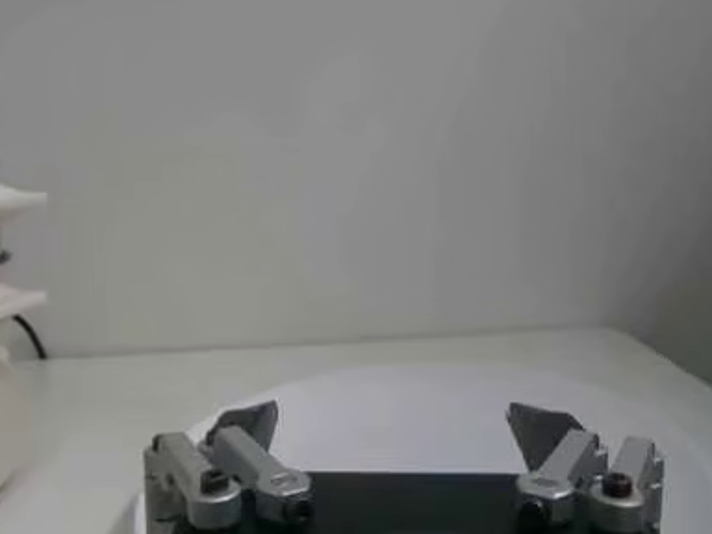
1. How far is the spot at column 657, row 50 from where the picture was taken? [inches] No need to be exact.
around 25 in
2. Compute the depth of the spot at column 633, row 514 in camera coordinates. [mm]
around 141 mm
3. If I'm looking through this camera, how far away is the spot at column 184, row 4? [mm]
around 632 mm
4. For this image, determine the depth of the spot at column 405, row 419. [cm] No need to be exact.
around 46 cm
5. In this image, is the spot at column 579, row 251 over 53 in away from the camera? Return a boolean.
false
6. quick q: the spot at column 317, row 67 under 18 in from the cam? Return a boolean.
false
